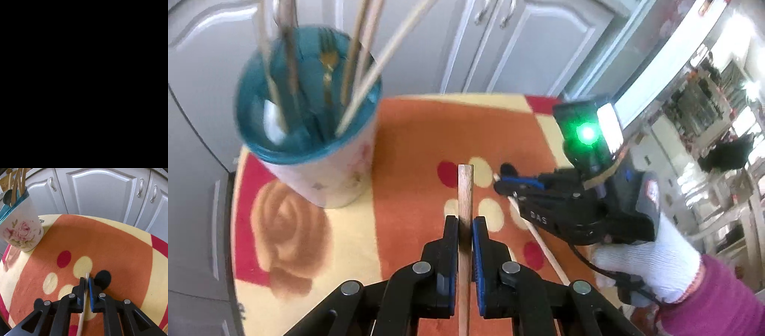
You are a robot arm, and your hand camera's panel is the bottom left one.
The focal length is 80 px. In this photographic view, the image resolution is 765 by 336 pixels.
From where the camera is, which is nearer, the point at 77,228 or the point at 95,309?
the point at 95,309

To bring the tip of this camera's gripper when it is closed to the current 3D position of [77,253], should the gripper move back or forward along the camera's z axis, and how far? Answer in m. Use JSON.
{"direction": "forward", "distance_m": 0.024}

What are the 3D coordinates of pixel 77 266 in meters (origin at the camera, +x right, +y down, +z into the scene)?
(-0.010, 0.026, 0.136)

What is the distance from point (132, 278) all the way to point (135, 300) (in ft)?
0.134

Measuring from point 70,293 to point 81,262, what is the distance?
0.055 m

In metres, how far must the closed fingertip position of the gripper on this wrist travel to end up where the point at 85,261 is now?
0.036

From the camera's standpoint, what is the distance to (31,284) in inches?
5.06

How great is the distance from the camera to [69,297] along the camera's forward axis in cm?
7.3

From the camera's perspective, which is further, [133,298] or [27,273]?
[27,273]

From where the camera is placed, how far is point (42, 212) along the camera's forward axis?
0.554 metres

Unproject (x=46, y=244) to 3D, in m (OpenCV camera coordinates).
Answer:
(-0.085, -0.018, 0.170)

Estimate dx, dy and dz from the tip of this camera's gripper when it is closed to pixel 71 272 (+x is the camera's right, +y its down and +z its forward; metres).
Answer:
(-0.023, -0.014, 0.007)

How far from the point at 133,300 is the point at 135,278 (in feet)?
0.130

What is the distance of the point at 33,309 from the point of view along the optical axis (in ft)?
0.335

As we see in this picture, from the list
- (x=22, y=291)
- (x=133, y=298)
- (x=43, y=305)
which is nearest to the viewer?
(x=43, y=305)

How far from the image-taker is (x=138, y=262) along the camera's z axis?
12.5 centimetres

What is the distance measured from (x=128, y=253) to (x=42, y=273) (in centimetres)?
17.3

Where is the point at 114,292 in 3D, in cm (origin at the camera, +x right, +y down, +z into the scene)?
(4.9, 6.3, 10.7)

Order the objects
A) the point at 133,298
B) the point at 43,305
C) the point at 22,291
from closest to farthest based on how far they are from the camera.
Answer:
the point at 43,305 < the point at 133,298 < the point at 22,291

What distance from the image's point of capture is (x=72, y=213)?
0.504 m

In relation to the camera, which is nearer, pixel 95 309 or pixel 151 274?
pixel 95 309

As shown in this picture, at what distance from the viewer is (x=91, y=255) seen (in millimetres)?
143

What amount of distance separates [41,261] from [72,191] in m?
0.410

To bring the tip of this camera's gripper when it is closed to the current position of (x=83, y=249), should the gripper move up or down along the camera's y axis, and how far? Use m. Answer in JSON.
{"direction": "up", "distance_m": 0.053}

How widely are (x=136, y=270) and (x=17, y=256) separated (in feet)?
0.969

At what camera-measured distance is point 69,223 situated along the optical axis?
194 mm

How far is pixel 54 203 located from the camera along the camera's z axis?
1.467ft
